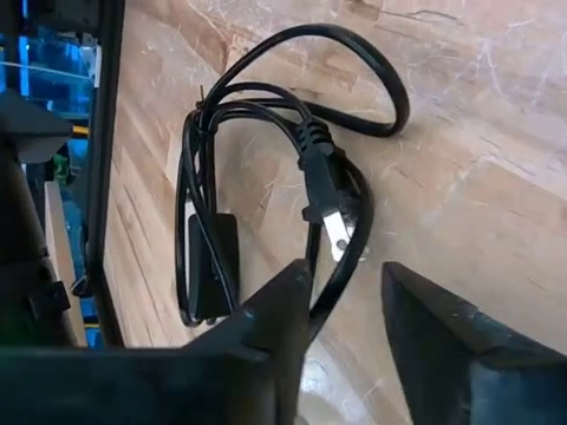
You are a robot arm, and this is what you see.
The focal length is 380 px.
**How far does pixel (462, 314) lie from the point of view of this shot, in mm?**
Roughly 71 millimetres from the viewpoint.

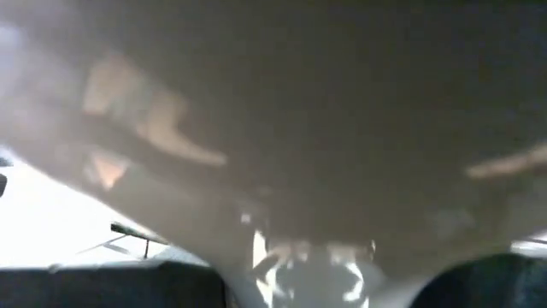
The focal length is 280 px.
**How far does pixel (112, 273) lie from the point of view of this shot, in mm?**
Roughly 36 millimetres from the viewpoint.

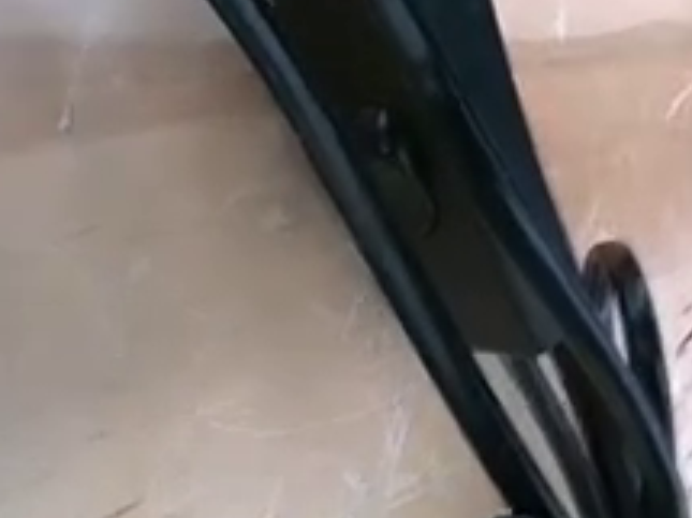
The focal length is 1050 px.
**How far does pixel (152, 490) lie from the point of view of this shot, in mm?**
Roughly 115 millimetres from the viewpoint.

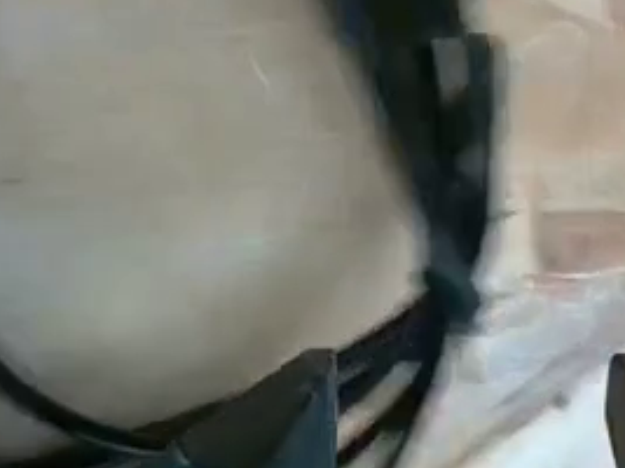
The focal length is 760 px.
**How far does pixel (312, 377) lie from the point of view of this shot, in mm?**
Roughly 92 millimetres from the viewpoint.

